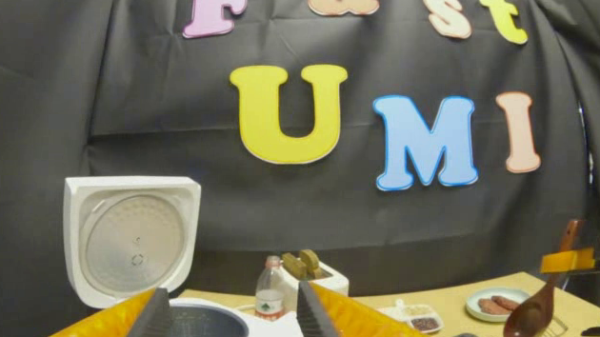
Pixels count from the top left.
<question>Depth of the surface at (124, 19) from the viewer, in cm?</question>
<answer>Around 97.5cm.</answer>
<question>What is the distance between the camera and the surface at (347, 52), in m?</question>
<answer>Around 0.962m.</answer>
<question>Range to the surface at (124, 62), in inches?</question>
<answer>Around 37.5in.</answer>
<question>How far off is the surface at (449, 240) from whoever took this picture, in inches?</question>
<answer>Around 36.3in.</answer>
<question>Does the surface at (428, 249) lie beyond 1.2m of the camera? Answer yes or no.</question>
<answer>No.</answer>
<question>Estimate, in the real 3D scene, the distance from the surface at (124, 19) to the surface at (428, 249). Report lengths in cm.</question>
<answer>Around 153.8cm.</answer>
